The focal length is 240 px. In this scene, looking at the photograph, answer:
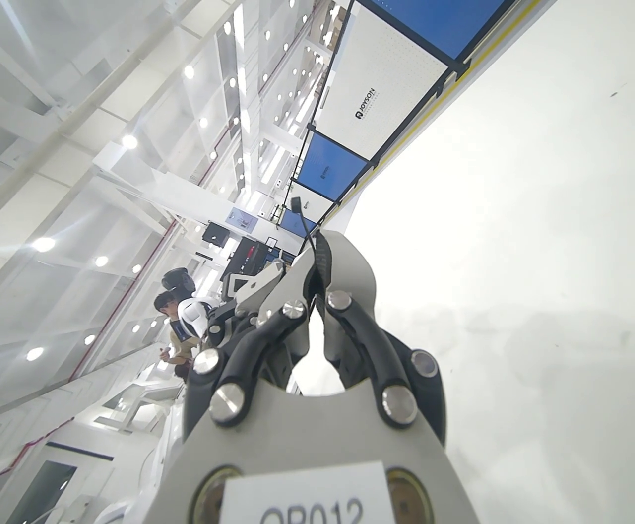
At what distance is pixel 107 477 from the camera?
4.550m

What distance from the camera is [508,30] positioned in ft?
5.071

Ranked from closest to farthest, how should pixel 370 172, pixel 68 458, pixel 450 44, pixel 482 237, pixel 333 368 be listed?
pixel 482 237 → pixel 333 368 → pixel 450 44 → pixel 370 172 → pixel 68 458

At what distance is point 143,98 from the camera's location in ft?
12.535

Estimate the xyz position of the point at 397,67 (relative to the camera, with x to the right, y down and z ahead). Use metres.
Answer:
(0.708, -1.696, 2.083)

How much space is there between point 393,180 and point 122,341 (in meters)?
8.285

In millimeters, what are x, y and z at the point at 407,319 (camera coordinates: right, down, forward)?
(101, 83, 263)

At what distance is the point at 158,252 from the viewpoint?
5.784 metres

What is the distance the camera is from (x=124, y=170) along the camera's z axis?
3.860 metres

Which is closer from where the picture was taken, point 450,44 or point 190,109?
point 450,44

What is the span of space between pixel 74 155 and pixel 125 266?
9.499ft

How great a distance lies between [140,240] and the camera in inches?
219.55

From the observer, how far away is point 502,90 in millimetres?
291

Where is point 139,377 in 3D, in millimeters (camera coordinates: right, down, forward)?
(-5167, 3635, 6185)

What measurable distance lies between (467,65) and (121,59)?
5105 mm

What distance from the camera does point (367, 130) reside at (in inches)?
109.63

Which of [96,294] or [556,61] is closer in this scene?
[556,61]

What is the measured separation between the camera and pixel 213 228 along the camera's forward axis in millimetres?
5206

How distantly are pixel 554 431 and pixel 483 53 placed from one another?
2.531 metres

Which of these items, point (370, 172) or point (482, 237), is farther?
point (370, 172)

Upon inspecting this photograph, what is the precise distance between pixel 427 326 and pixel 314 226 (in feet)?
16.569

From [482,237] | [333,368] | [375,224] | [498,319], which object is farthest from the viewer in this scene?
[375,224]

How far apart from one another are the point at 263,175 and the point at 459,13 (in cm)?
557.5
